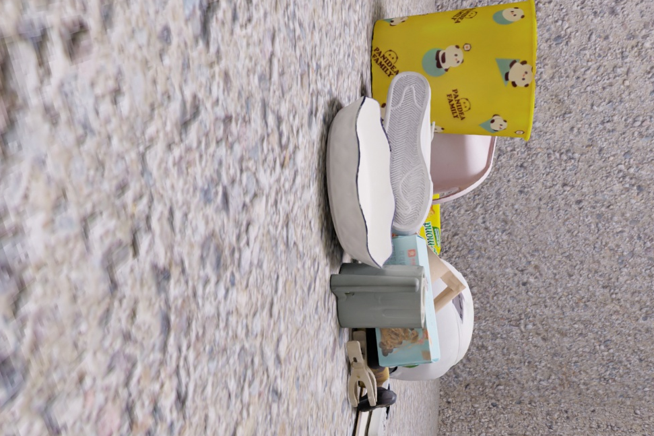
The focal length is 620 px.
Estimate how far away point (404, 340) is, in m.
0.824
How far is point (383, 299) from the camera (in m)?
0.721
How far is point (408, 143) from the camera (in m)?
0.861
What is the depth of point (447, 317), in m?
1.108
